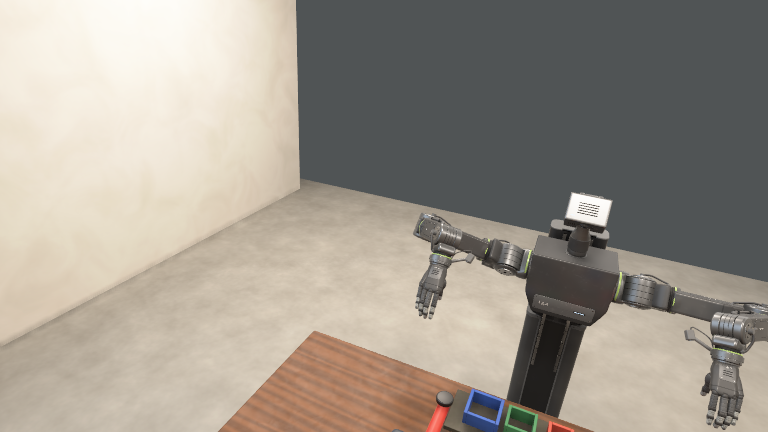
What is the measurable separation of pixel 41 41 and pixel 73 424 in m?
2.070

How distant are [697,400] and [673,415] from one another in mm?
243

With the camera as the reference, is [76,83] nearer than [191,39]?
Yes

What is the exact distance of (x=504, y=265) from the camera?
5.023ft

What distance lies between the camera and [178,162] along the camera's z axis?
353.9 cm

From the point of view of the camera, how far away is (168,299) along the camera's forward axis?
3149 mm

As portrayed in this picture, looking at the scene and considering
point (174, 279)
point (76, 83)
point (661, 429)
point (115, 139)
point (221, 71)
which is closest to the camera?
point (661, 429)

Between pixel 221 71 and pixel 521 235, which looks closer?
pixel 221 71

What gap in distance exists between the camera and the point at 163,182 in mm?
3448

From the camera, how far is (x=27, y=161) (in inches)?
100.35

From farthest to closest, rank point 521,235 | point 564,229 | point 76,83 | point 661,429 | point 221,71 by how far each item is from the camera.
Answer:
point 521,235, point 221,71, point 76,83, point 661,429, point 564,229

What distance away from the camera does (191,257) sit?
369.0 centimetres

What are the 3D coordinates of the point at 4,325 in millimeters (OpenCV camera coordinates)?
(-2257, 651, 2628)

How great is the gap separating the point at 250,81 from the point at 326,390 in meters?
3.376

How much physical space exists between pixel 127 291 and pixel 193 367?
1.039 meters

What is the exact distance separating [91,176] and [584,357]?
3.428 meters

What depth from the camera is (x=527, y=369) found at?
1.864 metres

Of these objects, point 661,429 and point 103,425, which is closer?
point 103,425

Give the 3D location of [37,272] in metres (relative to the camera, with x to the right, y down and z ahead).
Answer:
(-2.144, 0.350, 2.734)

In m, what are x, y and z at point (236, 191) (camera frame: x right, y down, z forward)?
(-1.418, -0.235, 4.246)

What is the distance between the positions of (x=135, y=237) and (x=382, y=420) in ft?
9.036

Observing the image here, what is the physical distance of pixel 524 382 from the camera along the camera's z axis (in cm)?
189.3

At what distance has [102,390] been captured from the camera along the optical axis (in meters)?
2.385
